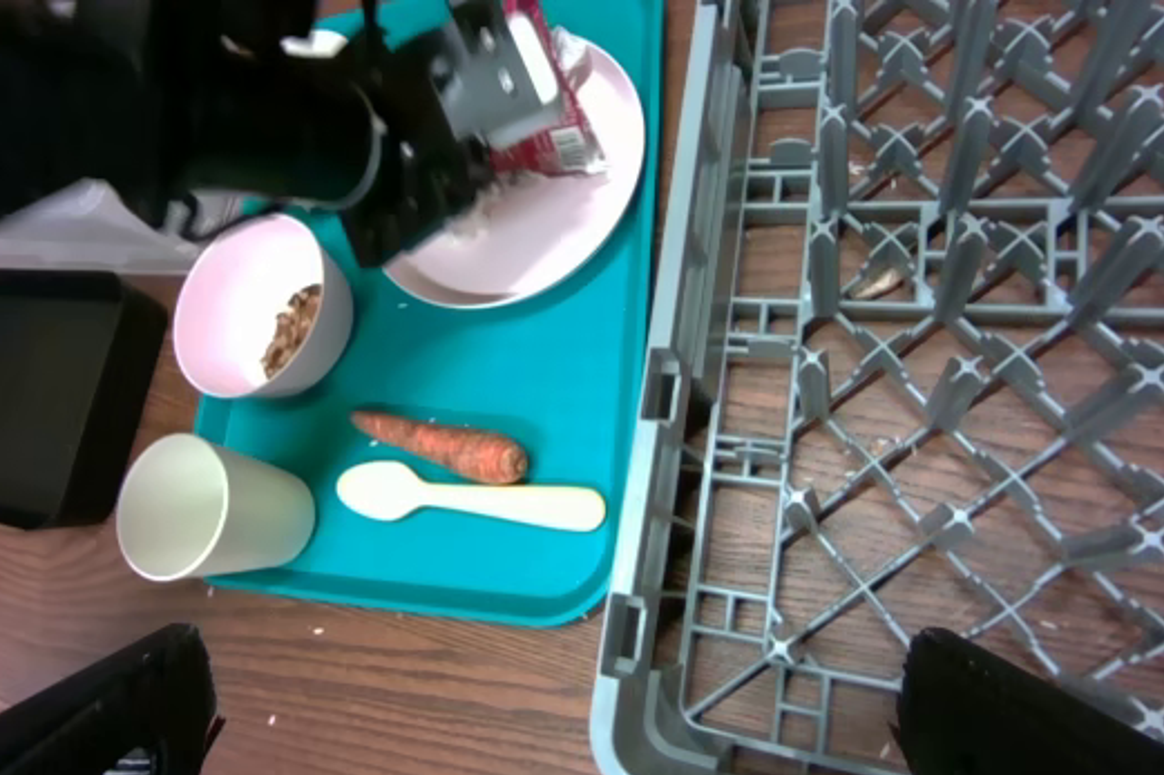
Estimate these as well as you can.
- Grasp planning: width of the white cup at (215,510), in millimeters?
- Approx. 68 mm
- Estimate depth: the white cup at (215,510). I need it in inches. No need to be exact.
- Approx. 16 in
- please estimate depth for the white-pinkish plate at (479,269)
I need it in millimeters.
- Approx. 440 mm
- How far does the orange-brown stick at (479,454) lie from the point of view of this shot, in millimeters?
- Approx. 385 mm
